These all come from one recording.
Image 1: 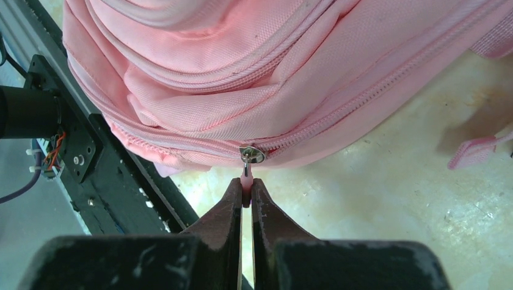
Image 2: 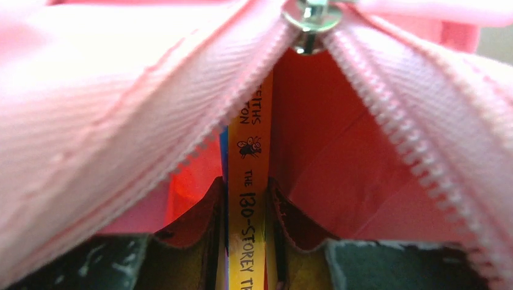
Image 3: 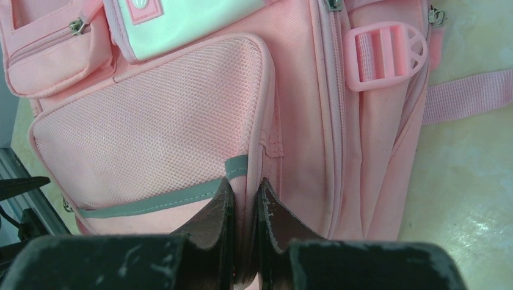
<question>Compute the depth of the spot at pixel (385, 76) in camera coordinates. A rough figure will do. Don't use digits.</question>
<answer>six inches</answer>
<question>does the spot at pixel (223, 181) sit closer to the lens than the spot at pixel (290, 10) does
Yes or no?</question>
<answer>yes</answer>
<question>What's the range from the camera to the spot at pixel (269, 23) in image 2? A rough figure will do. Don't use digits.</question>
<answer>three inches</answer>
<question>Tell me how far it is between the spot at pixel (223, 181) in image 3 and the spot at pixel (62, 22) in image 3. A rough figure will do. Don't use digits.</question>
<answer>eight inches</answer>
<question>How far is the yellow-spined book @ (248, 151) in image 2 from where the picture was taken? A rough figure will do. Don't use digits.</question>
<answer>four inches</answer>
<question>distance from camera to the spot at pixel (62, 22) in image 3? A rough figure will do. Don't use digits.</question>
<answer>eight inches</answer>
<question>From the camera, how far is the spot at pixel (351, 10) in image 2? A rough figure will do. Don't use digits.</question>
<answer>three inches</answer>
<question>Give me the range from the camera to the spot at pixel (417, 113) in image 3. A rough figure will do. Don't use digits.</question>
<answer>seven inches</answer>
